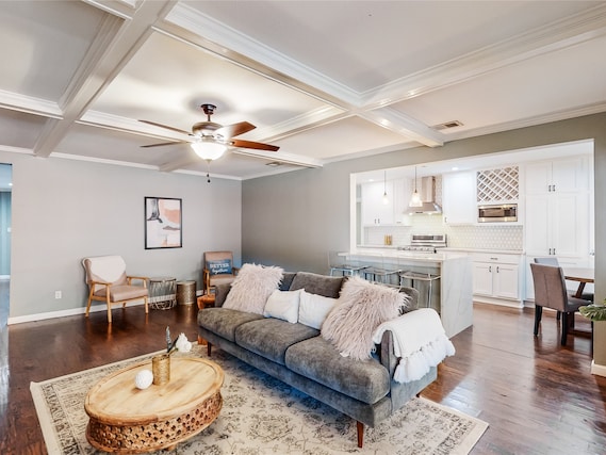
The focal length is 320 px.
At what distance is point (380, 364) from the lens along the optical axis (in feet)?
7.07

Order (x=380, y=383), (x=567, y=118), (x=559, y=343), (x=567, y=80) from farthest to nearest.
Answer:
1. (x=559, y=343)
2. (x=567, y=118)
3. (x=567, y=80)
4. (x=380, y=383)

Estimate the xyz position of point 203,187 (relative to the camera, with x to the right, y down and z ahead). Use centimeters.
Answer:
(-208, -85, 683)

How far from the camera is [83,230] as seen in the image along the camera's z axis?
5.36 m

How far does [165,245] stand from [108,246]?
38.2 inches

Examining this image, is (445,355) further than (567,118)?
No

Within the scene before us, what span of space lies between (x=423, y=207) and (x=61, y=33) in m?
6.30

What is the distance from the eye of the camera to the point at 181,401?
6.31ft

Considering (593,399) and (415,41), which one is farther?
(593,399)

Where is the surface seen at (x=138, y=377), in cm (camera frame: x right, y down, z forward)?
(-103, 94, 204)

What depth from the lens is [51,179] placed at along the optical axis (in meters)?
5.07

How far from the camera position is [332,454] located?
1.97 meters

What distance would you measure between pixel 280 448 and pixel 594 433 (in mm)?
2127

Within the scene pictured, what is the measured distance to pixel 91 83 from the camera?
96.9 inches

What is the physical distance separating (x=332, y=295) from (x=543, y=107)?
274 centimetres

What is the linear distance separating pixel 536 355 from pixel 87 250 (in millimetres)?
6476

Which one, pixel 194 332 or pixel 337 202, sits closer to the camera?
pixel 194 332

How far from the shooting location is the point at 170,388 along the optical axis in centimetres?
207

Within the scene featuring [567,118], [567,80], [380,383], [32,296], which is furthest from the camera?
[32,296]

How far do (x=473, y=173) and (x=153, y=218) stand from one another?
246 inches

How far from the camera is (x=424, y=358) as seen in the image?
7.58 feet

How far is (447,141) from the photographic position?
164 inches

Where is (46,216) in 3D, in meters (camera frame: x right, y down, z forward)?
(-3.94, -0.16, 5.01)
